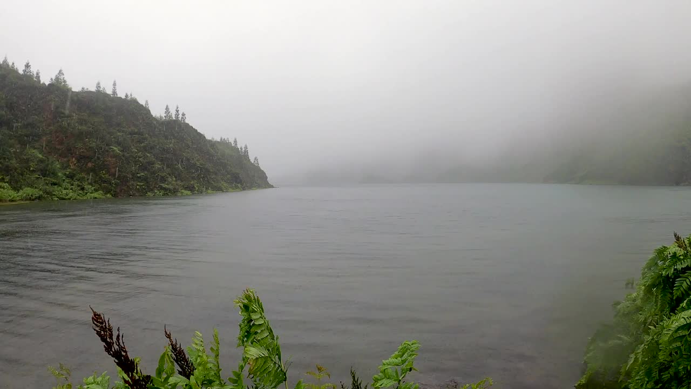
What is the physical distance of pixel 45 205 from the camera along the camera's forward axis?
65.2 m

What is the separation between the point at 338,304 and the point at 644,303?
9.13 meters

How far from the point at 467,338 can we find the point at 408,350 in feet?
21.4

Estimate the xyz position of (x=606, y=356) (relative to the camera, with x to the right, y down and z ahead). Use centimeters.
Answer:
(568, 353, 756)

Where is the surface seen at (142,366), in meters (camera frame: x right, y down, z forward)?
(-4.87, 4.12, 8.34)

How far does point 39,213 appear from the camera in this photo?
158 feet

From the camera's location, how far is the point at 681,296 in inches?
165

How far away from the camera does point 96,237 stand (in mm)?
28141

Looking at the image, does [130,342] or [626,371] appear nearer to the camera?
[626,371]

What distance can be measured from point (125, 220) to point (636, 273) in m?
47.0

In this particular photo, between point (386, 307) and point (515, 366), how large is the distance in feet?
16.3

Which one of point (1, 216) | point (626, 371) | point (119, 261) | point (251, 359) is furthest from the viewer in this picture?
point (1, 216)

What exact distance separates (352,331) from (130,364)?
27.6ft

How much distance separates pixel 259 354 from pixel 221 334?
25.6 ft

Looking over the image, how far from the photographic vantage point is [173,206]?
214 feet

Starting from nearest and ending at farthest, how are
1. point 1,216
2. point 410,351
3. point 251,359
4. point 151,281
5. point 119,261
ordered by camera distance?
point 251,359, point 410,351, point 151,281, point 119,261, point 1,216

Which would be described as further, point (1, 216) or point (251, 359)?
point (1, 216)

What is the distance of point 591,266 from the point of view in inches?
726

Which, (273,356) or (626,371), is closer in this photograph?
(273,356)

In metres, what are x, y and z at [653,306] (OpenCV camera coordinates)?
(4.31, 1.56, 4.87)

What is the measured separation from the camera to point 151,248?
23859 millimetres

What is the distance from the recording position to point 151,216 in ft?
149

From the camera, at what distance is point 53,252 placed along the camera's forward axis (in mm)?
21828
